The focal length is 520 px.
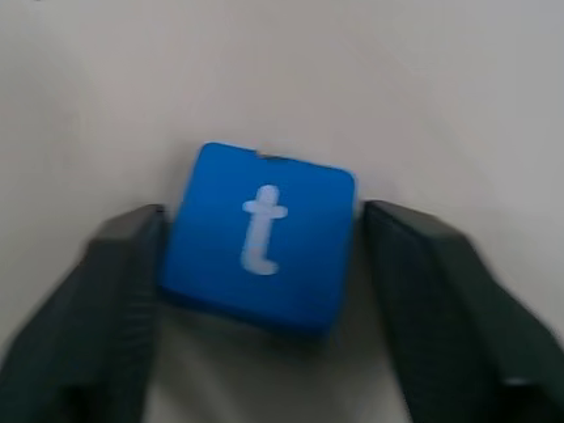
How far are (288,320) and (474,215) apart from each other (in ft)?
0.145

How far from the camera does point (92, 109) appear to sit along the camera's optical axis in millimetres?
117

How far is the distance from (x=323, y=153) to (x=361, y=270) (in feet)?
0.087

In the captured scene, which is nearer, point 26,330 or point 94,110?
point 26,330

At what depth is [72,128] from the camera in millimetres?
114

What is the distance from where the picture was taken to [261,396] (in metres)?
0.091

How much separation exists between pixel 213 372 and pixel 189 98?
0.204ft

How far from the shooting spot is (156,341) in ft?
0.300

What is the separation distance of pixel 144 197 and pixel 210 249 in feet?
0.072

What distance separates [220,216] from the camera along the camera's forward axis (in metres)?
0.096

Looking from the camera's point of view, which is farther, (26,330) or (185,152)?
(185,152)

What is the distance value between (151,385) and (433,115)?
0.272ft

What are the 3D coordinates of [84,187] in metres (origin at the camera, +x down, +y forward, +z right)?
(-0.005, 0.107, -0.042)

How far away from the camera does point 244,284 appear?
0.298 feet

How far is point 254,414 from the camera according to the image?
0.293 feet

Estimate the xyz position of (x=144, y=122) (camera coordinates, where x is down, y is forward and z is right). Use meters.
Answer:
(-0.020, 0.115, -0.032)

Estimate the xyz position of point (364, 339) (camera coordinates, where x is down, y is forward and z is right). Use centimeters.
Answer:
(2.3, 9.5, 1.4)

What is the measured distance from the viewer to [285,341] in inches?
3.72

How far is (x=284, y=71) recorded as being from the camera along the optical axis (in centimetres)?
12.5

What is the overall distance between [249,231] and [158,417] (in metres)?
0.035

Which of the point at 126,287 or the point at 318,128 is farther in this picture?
the point at 318,128
